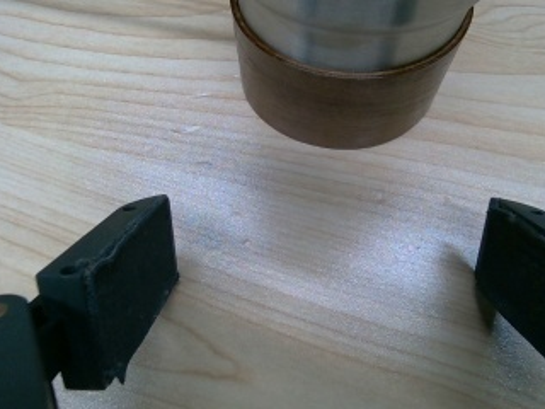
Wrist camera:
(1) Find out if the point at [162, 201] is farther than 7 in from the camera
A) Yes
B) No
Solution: B
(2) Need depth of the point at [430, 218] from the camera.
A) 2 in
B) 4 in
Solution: B
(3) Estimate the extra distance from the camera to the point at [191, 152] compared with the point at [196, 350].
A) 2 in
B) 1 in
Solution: B
